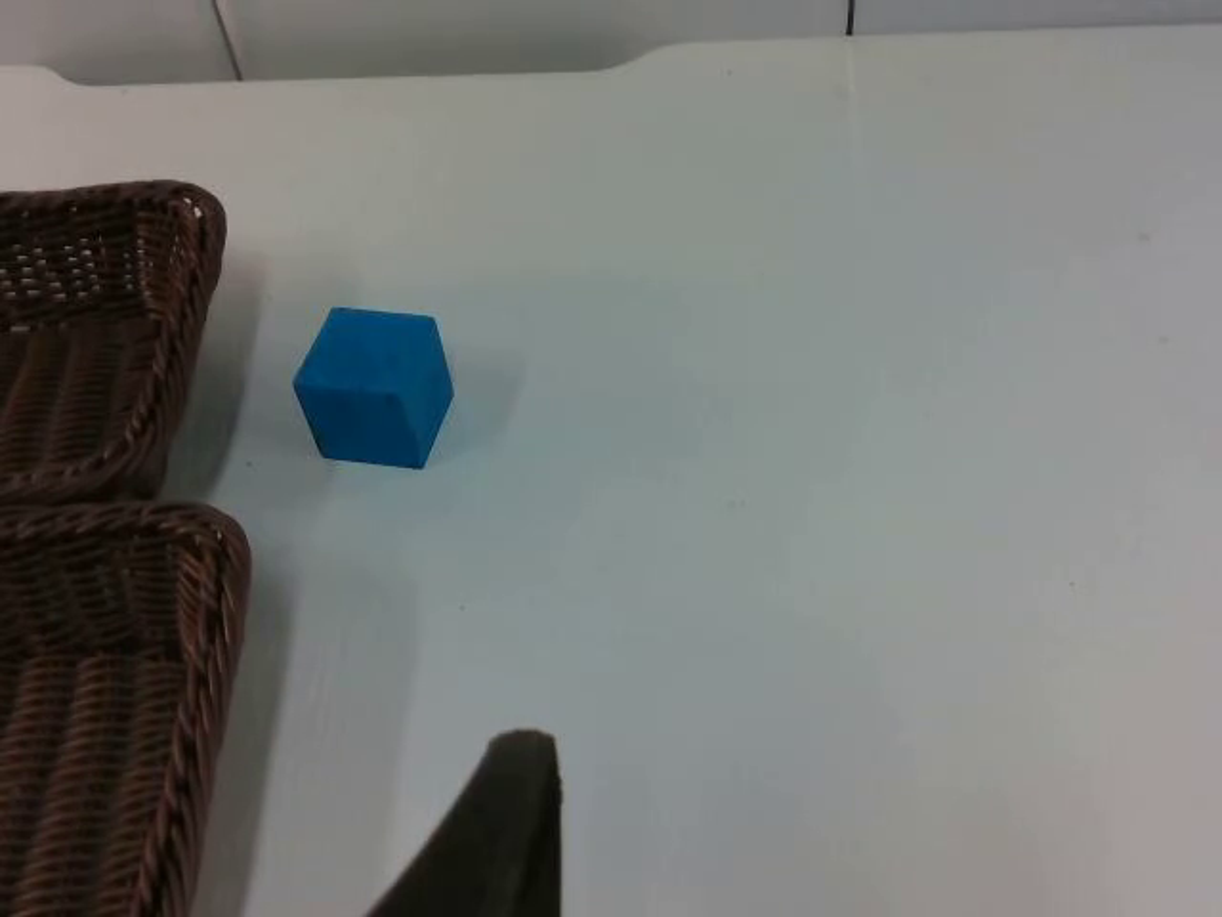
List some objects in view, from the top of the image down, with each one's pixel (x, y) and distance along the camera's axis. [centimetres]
brown wicker basket: [105, 291]; 57.3 cm
blue cube: [373, 386]; 48.7 cm
brown wicker basket: [121, 625]; 45.0 cm

